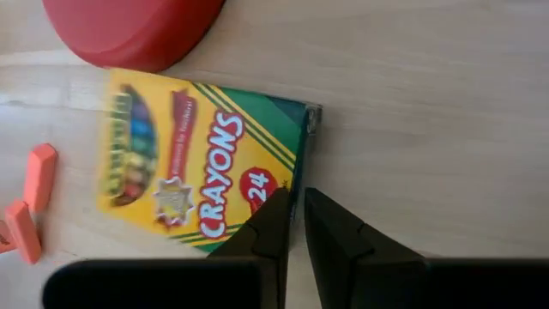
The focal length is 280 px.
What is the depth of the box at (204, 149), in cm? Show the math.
Actual span ≈ 6.6 cm
Opposite edges: (187, 244), (216, 86)
Span in the image = √((216 - 187)² + (244 - 86)²) = 161 px
Depth = focal length × actual span / span in the image = 280 × 6.6 / 161 = 11.5 cm
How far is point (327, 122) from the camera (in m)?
0.123
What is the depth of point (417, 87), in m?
0.106
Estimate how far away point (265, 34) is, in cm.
13.4
